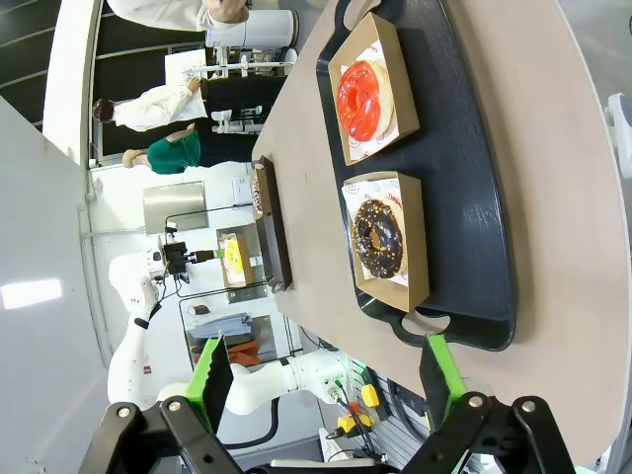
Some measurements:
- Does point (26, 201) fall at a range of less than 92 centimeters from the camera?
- no
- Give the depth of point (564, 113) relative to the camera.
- About 19 centimeters from the camera.
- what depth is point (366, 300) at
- Close to 48 centimeters.
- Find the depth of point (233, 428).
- Approximately 389 centimeters.
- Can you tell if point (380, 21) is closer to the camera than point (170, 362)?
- yes
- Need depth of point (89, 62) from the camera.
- Approximately 330 centimeters.
